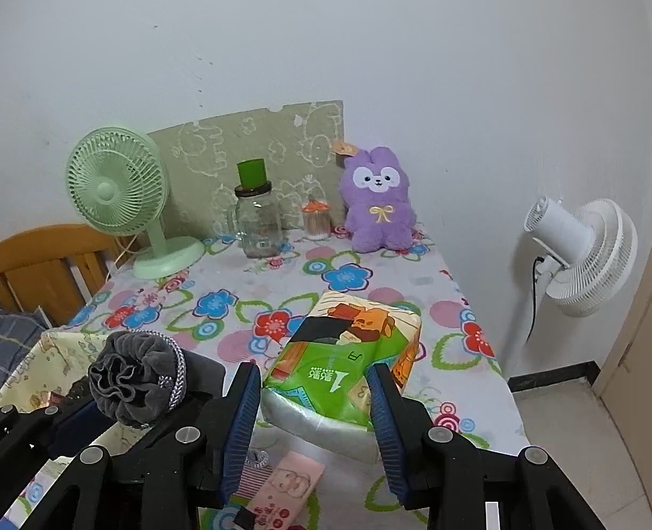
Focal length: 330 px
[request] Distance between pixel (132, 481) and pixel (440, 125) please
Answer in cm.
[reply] Around 75.3 cm
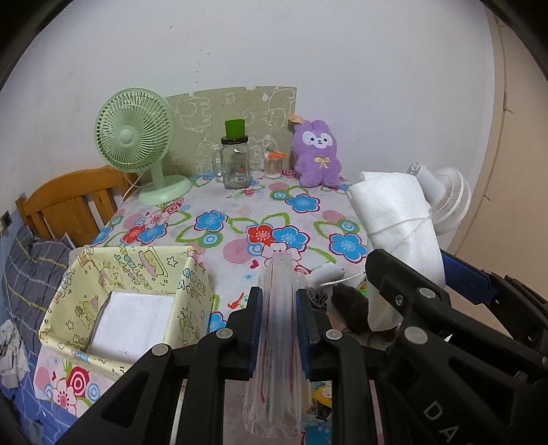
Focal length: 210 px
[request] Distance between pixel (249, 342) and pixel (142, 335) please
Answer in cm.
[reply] Around 24.5 cm
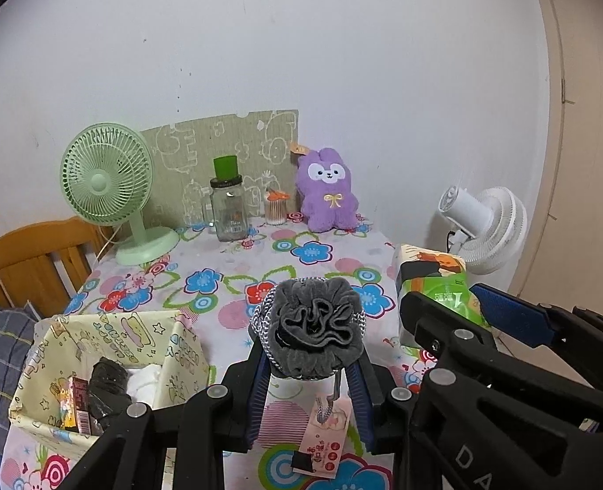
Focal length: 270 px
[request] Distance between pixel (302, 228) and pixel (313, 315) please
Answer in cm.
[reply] Around 55.8 cm
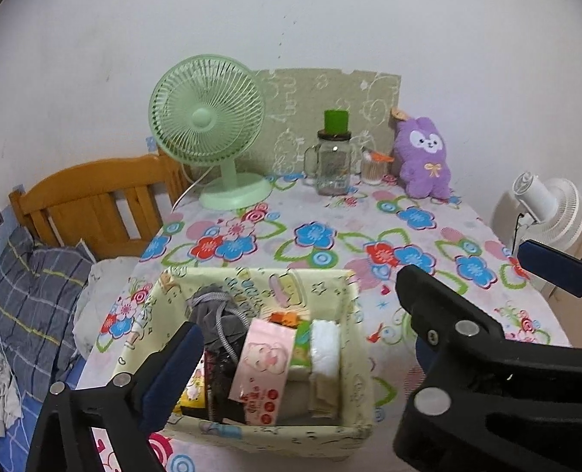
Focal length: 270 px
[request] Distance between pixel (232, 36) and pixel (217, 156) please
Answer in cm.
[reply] Around 33.2 cm
